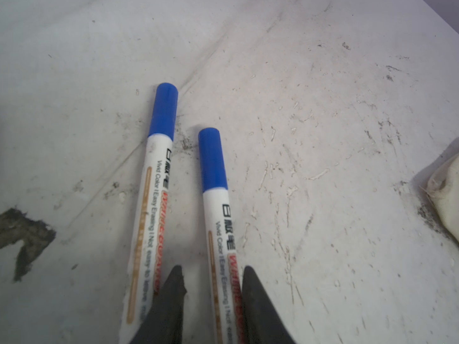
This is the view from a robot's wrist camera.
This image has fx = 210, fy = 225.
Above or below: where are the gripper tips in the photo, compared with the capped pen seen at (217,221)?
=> In the photo, the gripper tips are below the capped pen seen at (217,221).
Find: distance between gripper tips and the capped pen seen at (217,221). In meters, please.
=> That's about 0.024 m.
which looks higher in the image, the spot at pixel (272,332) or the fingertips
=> The fingertips are higher in the image.
